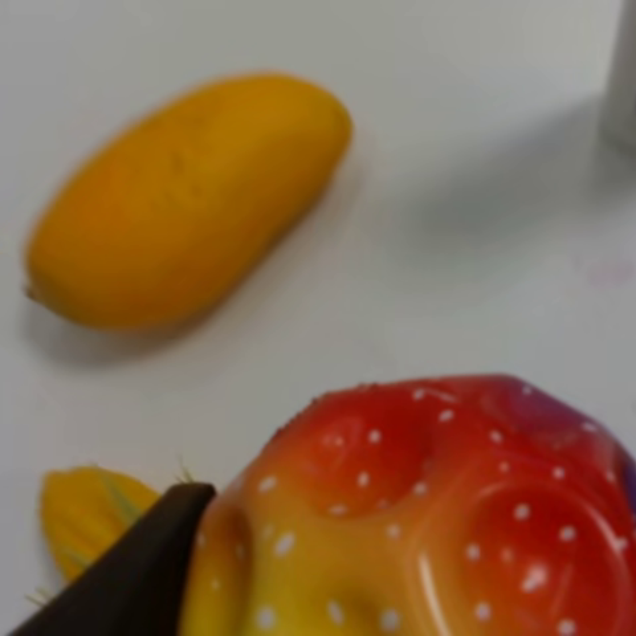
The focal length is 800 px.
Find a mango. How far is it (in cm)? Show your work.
Location: (183, 199)
Endpoints: (67, 317), (303, 81)
Size in the image = sqrt((303 - 67)^2 + (317 - 81)^2) = 334 px
Actual size: about 10.8 cm
Distance = focal length * actual size / size in the image = 800 * 10.8 / 334 = 25.9 cm
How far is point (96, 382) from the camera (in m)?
0.29
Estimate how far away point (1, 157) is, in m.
0.34
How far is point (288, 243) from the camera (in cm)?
29.7
